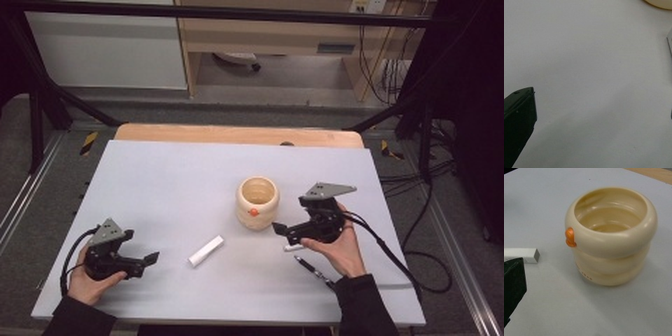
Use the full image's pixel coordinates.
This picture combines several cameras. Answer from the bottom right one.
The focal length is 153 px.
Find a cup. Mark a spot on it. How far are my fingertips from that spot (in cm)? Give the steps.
Where the fingertips would meet: at (596, 260), depth ≈ 11.2 cm
Cup: at (612, 234), depth ≈ 14.2 cm
Forward = object depth - fingertip depth = 14.2 - 11.2 = 3.0 cm
Right of the fingertips ≈ 1.7 cm
Down from the fingertips ≈ -2.3 cm
Total distance = √(forward² + right² + down²) = √(3.0² + 1.7² + (-2.3)²) = 4.1 cm
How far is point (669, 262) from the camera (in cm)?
22.6
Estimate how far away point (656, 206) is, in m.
0.306
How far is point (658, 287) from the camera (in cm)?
20.6
